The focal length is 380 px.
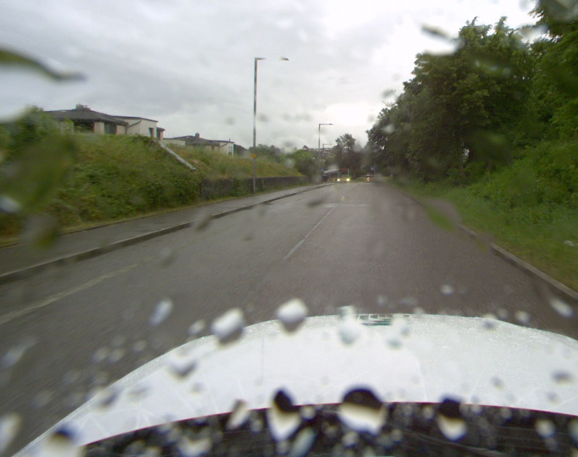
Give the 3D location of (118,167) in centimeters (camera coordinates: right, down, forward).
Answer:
(-523, -200, 1355)

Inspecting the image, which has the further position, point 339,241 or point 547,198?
point 547,198

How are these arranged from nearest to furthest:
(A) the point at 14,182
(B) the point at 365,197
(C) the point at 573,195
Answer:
1. (C) the point at 573,195
2. (A) the point at 14,182
3. (B) the point at 365,197

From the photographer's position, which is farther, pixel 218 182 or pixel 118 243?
pixel 218 182

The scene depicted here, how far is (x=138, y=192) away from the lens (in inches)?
524

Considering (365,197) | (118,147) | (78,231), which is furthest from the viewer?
(365,197)

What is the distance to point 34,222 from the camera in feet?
32.1

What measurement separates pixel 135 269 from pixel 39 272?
143cm

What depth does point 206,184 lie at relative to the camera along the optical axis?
1858 centimetres

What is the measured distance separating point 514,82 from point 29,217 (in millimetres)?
19939

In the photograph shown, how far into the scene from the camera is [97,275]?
6.55 metres

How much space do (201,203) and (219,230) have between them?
257 inches

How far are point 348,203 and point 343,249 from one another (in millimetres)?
9712

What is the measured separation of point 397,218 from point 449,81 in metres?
11.3

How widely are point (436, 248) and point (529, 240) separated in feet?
5.46

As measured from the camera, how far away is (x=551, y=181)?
9697 millimetres

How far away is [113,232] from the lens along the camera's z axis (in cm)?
1001

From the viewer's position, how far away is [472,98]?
52.2 ft

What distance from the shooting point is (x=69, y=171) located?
11.7m

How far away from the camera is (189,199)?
1653 centimetres

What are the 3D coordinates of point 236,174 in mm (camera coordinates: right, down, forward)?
(-2670, -2947, 21969)

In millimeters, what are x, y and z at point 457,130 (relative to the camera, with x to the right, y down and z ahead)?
(8824, -4982, 18443)

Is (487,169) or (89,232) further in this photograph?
(487,169)
